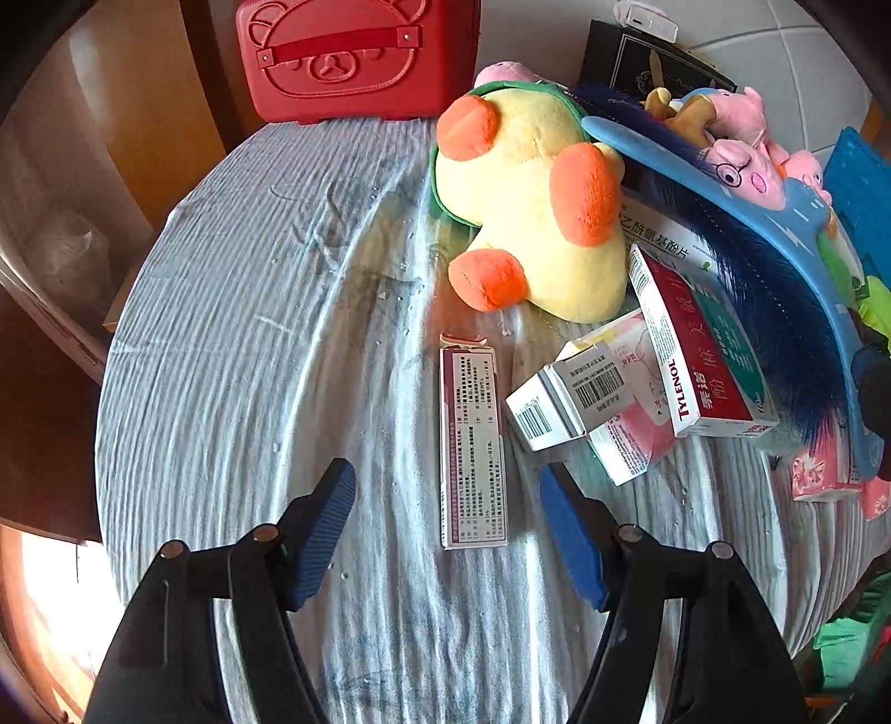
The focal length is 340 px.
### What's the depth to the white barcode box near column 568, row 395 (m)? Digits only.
0.117

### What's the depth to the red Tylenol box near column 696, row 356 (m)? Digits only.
0.118

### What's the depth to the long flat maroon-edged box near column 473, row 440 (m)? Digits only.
0.155

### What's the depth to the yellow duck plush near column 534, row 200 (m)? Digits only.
0.154

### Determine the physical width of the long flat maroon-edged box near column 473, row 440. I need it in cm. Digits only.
2.9

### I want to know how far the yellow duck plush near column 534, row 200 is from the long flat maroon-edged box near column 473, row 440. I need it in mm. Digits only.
123

